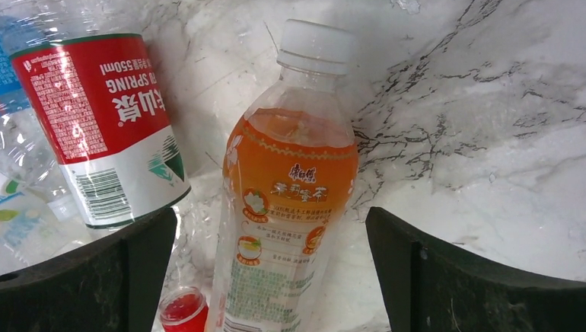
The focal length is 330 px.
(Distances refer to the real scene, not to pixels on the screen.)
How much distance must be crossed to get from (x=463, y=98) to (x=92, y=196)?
0.192 metres

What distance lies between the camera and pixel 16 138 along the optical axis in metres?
0.179

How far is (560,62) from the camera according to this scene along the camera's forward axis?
0.150 metres

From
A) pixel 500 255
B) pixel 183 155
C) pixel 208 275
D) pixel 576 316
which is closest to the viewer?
pixel 576 316

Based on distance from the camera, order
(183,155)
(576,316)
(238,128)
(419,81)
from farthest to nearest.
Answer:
1. (183,155)
2. (419,81)
3. (238,128)
4. (576,316)

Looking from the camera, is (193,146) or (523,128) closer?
(523,128)

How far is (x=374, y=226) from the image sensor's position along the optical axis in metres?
0.140

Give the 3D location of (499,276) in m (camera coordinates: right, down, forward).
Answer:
(0.046, 0.024, 0.073)

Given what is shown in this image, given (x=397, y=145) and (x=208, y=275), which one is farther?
(x=208, y=275)

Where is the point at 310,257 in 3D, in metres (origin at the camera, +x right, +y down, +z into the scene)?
(0.008, 0.043, 0.155)

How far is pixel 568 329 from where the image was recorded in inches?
2.00

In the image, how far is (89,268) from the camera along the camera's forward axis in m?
0.081

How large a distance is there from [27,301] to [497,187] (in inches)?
7.75

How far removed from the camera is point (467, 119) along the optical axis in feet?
0.550

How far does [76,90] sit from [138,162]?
0.139 feet

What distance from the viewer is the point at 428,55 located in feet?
0.531

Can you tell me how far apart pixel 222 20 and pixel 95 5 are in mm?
76

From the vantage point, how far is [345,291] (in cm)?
22.4

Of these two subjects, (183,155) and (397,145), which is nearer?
(397,145)

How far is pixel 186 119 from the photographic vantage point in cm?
20.7

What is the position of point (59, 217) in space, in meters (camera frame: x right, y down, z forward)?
(-0.150, 0.033, 0.206)

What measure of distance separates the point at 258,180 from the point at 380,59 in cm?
8.9

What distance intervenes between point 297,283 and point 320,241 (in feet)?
0.082
